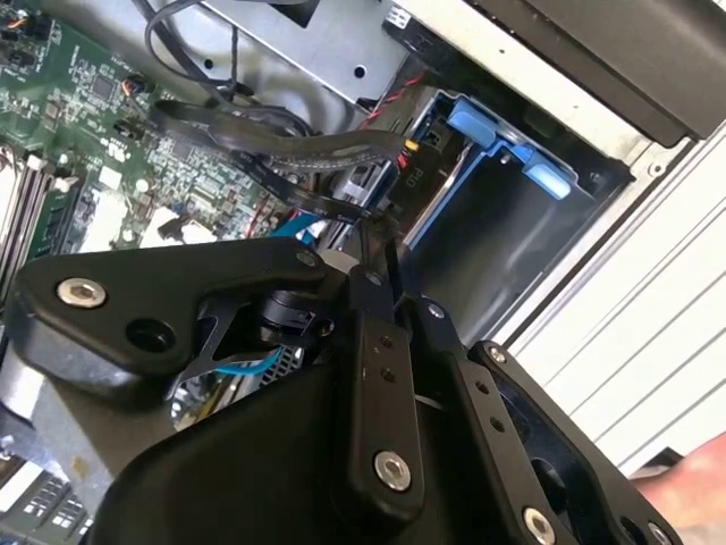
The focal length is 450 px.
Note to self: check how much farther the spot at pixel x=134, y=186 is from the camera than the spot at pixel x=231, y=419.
About 23.7cm

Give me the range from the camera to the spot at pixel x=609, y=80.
About 12.9cm

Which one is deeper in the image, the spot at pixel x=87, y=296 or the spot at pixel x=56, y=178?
The spot at pixel x=56, y=178

